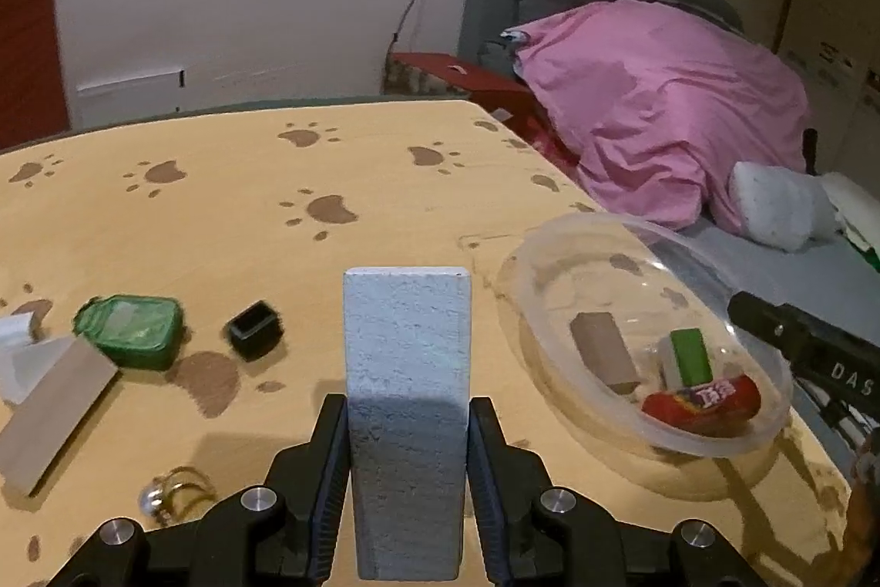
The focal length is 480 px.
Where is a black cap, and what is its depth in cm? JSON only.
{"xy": [254, 331], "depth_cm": 24.4}
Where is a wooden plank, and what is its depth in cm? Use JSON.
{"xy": [50, 427], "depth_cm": 17.7}
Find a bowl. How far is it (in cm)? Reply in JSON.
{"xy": [589, 220], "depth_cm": 35.9}
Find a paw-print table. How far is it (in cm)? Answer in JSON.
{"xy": [250, 196], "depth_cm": 37.5}
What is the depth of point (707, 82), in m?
1.112
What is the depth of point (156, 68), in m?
1.387
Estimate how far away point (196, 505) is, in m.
0.187
